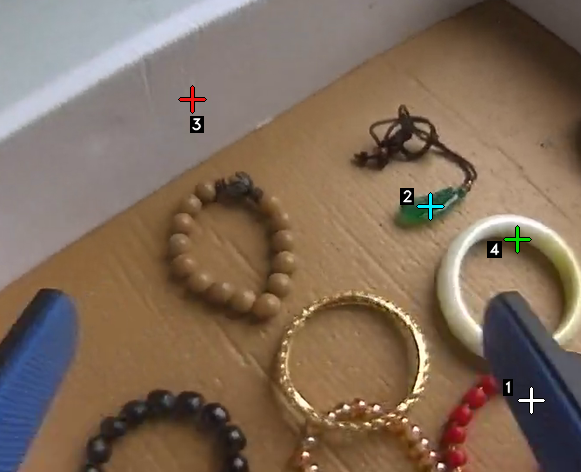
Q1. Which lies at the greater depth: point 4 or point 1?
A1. Point 4.

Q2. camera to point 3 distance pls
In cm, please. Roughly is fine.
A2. 24 cm.

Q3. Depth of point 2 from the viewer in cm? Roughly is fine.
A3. 27 cm.

